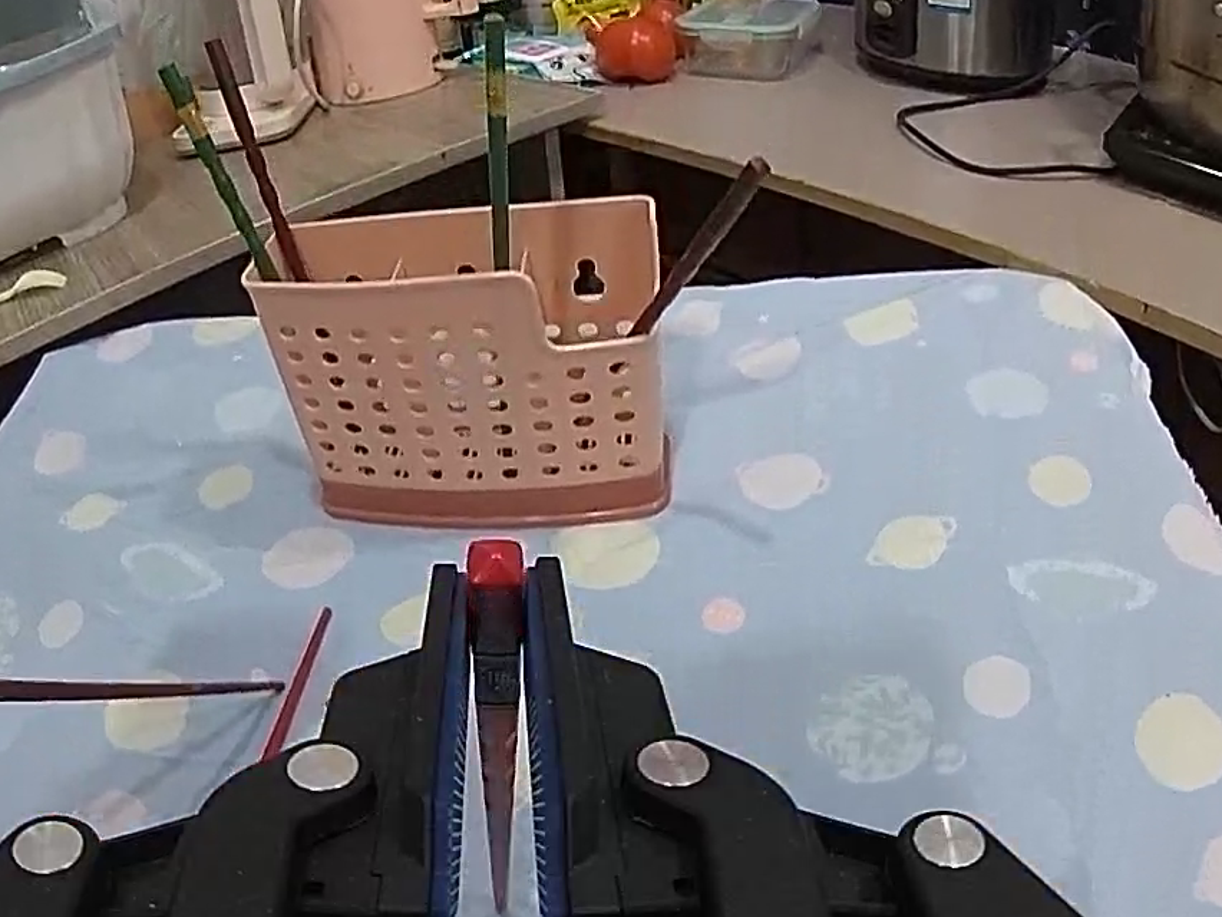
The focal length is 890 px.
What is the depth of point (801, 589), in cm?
38.1
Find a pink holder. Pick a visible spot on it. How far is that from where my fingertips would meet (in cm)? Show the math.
Where the fingertips would meet: pixel (507, 621), depth: about 12.9 cm
Pink holder: pixel (458, 391), depth: about 41.0 cm
Ahead = object depth - fingertip depth = 41.0 - 12.9 = 28.1 cm
Right of the fingertips: about -2.1 cm
Down from the fingertips: about -2.9 cm
Total distance = sqrt(ahead^2 + right^2 + down^2) = sqrt(28.1^2 + (-2.1)^2 + (-2.9)^2) = 28.3 cm
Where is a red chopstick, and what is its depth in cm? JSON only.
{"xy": [321, 624], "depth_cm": 41.4}
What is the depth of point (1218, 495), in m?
0.580
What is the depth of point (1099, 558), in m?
0.340
